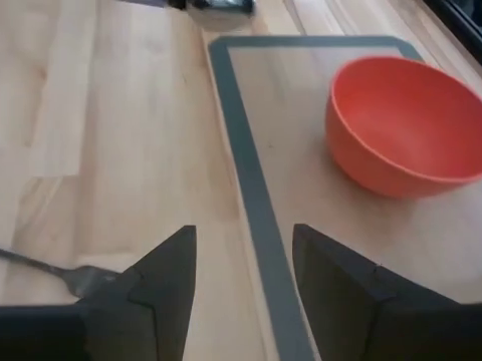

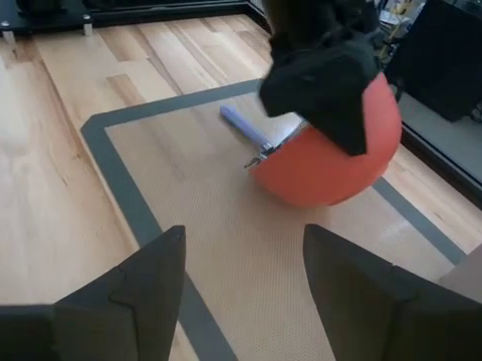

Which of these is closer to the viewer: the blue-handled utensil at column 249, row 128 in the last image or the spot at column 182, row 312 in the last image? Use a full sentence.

Out of the blue-handled utensil at column 249, row 128 in the last image and the spot at column 182, row 312 in the last image, closest to the camera is the spot at column 182, row 312 in the last image.

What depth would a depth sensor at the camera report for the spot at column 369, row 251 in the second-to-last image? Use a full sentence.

The camera sees the spot at column 369, row 251 in the second-to-last image at a depth of 290 mm.

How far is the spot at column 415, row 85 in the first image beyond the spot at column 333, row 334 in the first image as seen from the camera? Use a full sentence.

Seen from the camera, the spot at column 415, row 85 in the first image lies further off than the spot at column 333, row 334 in the first image by about 261 mm.

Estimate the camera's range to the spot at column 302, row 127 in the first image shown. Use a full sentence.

The range from the camera to the spot at column 302, row 127 in the first image shown is 361 mm.

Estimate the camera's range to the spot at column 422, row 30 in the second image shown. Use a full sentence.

Looking through the camera, the spot at column 422, row 30 in the second image shown is about 2282 mm away.

